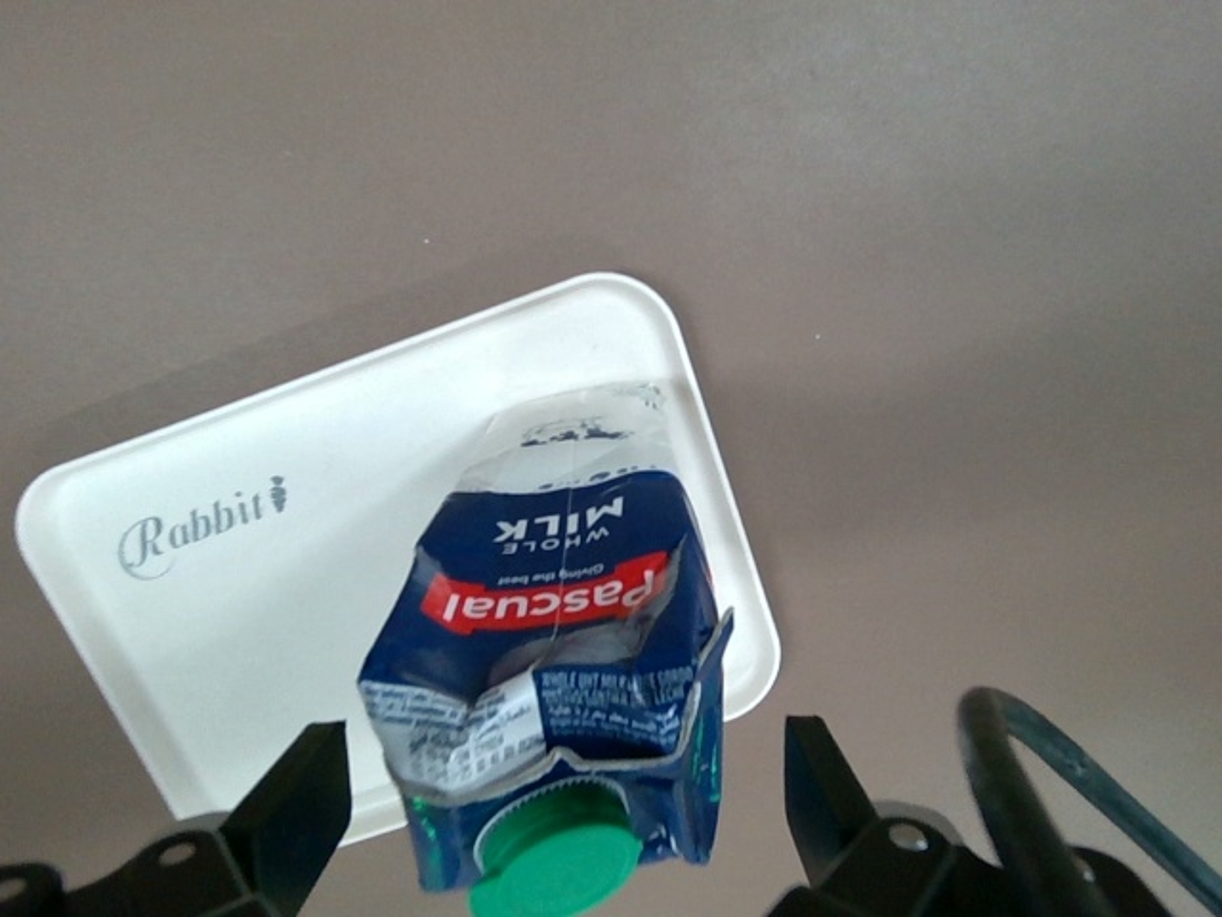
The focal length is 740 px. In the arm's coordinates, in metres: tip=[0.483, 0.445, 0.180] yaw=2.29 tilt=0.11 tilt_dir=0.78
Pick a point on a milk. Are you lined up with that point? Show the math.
Milk: pixel (556, 709)
Spot straight below the gripper: (567, 730)
Gap right in the picture ≈ -0.001 m
Gap up in the picture ≈ 0.021 m
Picture right, in the arm's axes = (cos(yaw), sin(yaw)) = (cos(2.29), sin(2.29)) = (-0.659, 0.752)
Picture up, in the arm's axes = (-sin(yaw), cos(yaw)) = (-0.752, -0.659)
Move = gap right × picture right + gap up × picture up = -0.001 × (-0.659, 0.752) + 0.021 × (-0.752, -0.659) = (-0.015, -0.015) m
Goal = tip + move = (0.483, 0.445) + (-0.015, -0.015) = (0.468, 0.430) m
Length of the move = √((-0.015)² + (-0.015)²) = 0.021 m
Lined up (within 0.02 m)? 0.021 ≥ 0.02, so no
